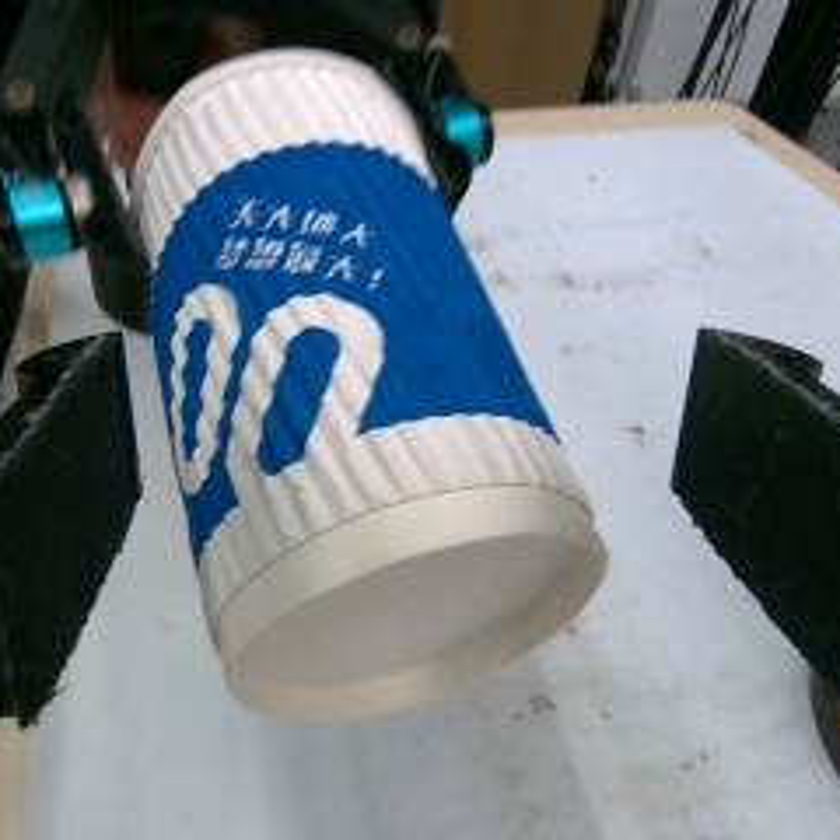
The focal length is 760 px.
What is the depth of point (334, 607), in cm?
9.2
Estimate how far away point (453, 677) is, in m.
0.124
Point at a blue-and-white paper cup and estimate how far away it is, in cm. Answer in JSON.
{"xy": [400, 551], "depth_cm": 8.7}
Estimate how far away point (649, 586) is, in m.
0.282
